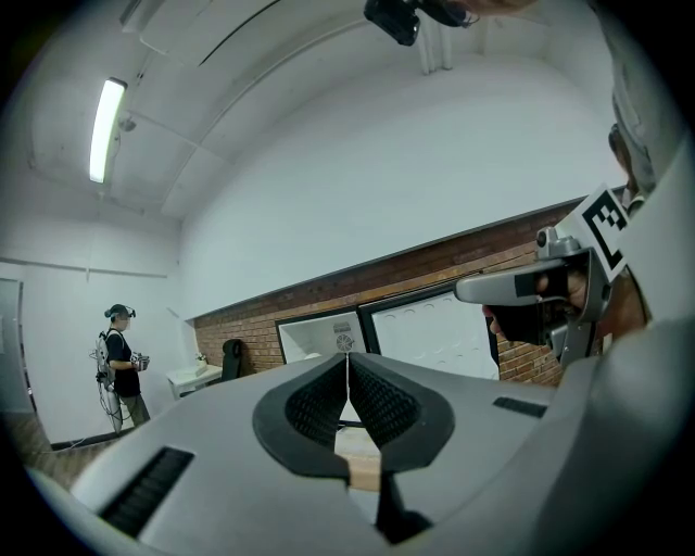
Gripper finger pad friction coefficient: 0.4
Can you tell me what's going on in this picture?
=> A gripper with dark textured fingers is seen up close in a white room with a strip of brickwork, while someone wearing headgear and a backpack stands off to the left.
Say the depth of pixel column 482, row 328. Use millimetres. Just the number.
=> 376
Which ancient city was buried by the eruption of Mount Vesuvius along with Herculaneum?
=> Pompeii
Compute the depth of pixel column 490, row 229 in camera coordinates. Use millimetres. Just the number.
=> 691
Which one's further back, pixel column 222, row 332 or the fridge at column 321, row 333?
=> pixel column 222, row 332
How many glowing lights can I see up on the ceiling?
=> One
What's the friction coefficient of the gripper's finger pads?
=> It's 0.4
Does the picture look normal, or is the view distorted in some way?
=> The view is strongly curved like a fisheye lens, with dark corners.
